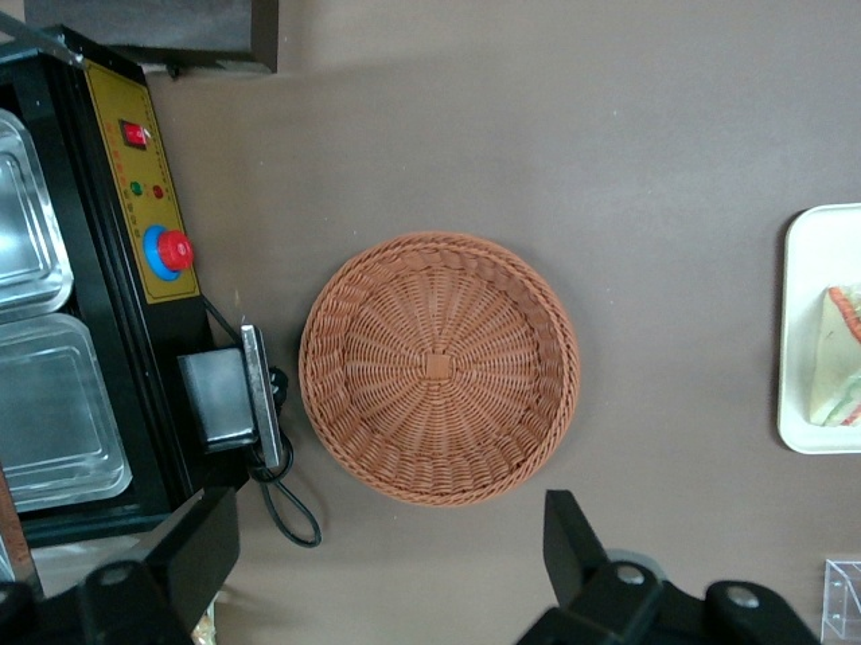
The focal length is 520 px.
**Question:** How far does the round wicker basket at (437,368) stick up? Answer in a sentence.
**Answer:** As it sits, the round wicker basket at (437,368) is 2.4in tall.

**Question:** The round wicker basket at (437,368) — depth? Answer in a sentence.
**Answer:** The round wicker basket at (437,368) sits 22.7in from the camera.

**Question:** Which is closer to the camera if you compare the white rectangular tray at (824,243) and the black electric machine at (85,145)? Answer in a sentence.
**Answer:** Between the white rectangular tray at (824,243) and the black electric machine at (85,145), the one that comes first in depth is the black electric machine.

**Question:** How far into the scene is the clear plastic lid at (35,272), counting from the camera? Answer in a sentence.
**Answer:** The clear plastic lid at (35,272) has a depth from the camera of 19.3in.

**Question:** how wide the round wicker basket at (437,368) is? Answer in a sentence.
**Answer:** The estimated width of the round wicker basket at (437,368) is 11.3in.

